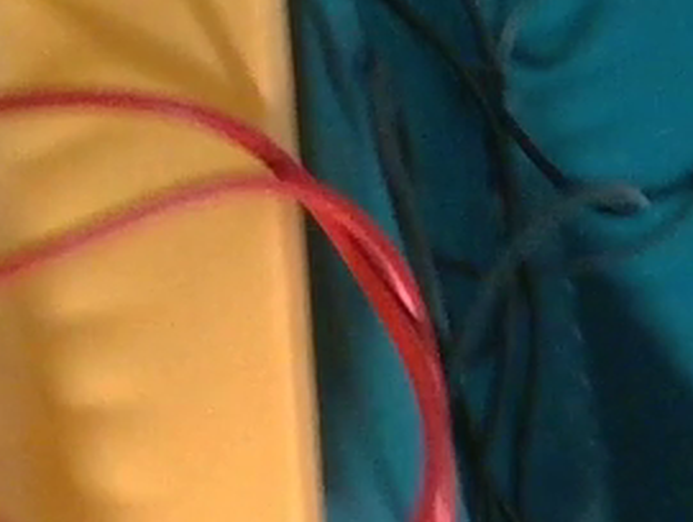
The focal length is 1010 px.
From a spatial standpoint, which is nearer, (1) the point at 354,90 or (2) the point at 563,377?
(1) the point at 354,90

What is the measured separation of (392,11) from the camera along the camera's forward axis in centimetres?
28.0

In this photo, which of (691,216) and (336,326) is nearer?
(336,326)

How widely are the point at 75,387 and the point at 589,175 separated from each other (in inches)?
7.30

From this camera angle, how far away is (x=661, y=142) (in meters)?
0.30

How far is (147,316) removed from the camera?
0.523 feet

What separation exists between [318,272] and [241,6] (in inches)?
1.82

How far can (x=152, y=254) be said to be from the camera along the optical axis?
0.523 ft

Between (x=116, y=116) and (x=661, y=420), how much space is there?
0.653ft

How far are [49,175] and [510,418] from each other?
0.16 m

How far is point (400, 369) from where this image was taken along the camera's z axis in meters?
0.16

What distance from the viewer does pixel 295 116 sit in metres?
0.17

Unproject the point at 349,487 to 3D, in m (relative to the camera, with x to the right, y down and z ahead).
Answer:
(0.000, 0.040, 0.179)

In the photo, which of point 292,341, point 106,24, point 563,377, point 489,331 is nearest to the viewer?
point 292,341

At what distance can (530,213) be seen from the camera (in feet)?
1.00

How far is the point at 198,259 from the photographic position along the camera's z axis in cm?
15.3

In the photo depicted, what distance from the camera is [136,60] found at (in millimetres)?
165

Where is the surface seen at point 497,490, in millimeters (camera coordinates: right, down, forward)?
(40, 62, 277)

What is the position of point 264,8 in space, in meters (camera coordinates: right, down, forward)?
(-0.012, -0.036, 0.150)

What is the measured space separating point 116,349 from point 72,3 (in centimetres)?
6.1

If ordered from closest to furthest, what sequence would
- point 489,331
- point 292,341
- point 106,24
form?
point 292,341
point 106,24
point 489,331

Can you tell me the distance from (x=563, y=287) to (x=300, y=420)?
185 millimetres

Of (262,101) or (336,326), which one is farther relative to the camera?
(336,326)
